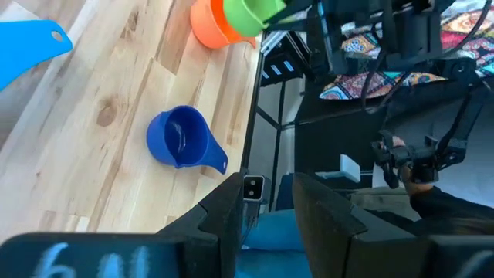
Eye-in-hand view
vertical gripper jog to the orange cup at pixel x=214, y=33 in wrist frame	up 80 mm
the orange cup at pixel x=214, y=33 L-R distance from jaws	left 63 mm
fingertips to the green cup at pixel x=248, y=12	293 mm
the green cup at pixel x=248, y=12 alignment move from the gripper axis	left 12 mm / up 103 mm
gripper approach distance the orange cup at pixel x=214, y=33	313 mm
